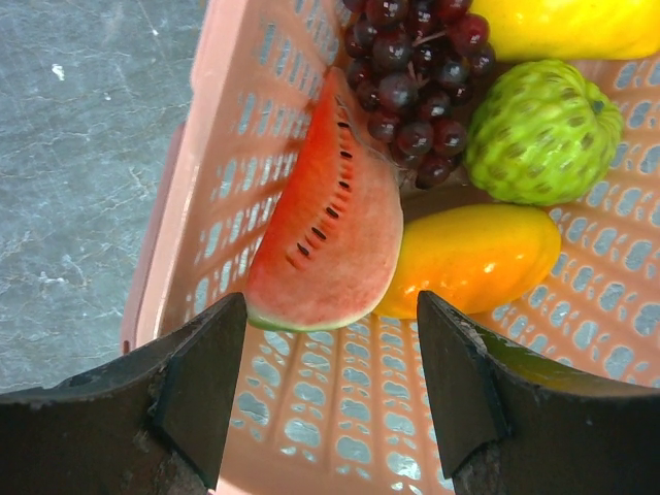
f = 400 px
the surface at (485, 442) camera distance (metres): 0.081
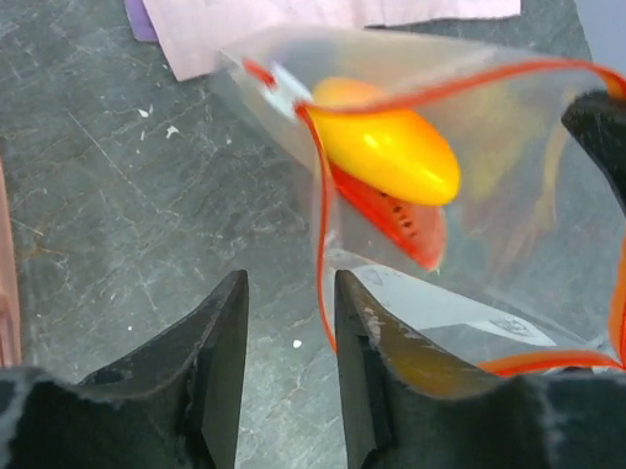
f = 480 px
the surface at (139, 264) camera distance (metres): 0.360
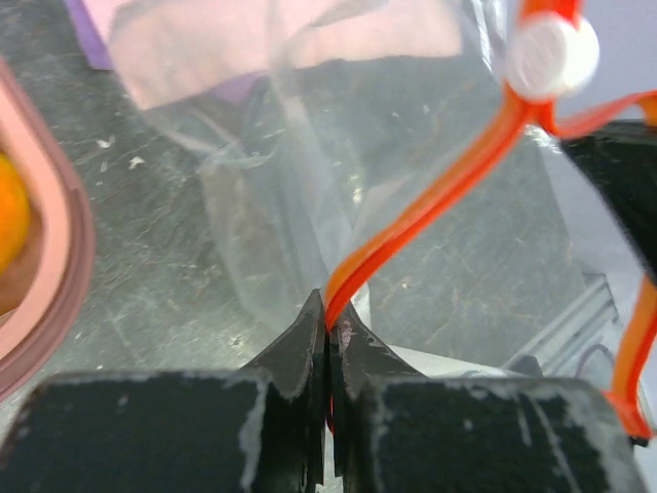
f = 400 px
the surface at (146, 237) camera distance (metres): 0.307
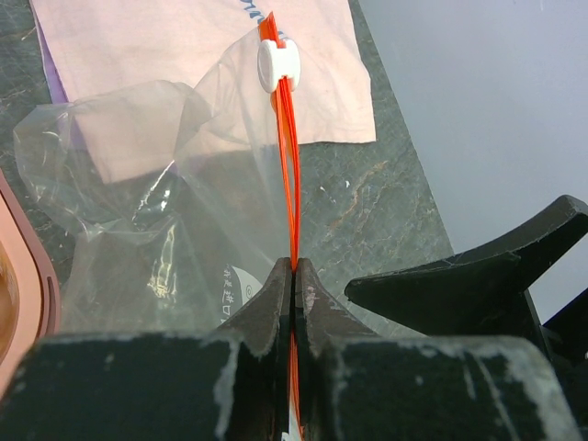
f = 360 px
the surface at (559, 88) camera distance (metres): 0.473
